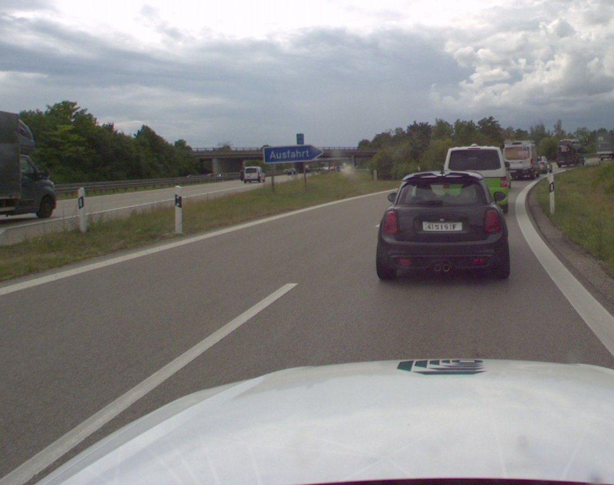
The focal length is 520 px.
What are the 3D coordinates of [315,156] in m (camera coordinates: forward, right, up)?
(31.13, 0.70, 5.01)

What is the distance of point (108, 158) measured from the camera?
8616 cm

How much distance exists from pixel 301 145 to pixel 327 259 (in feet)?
76.4

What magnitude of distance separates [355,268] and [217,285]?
6.11ft

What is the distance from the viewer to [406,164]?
57531mm

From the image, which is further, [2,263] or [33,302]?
[2,263]

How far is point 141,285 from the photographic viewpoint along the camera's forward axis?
769 centimetres

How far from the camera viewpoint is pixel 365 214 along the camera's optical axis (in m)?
15.6

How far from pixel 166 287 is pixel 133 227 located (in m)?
7.66

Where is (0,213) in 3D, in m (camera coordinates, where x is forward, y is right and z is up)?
(17.82, -8.50, 1.03)

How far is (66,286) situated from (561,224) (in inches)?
369

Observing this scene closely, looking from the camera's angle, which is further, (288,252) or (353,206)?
(353,206)

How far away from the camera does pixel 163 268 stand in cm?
892

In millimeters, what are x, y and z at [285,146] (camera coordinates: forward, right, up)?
(31292, -1002, 5567)

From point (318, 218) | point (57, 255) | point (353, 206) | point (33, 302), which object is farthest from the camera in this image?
point (353, 206)

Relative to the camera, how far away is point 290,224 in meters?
13.9

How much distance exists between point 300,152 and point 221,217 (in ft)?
48.7

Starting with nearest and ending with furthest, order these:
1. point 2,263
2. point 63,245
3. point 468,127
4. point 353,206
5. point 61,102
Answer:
1. point 2,263
2. point 63,245
3. point 353,206
4. point 468,127
5. point 61,102

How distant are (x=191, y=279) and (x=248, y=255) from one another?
5.94 feet

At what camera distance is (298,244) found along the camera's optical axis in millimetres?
10431

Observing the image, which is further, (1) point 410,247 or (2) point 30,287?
(2) point 30,287

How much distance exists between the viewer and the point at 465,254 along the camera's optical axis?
631cm

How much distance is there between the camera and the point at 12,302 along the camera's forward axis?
719 cm
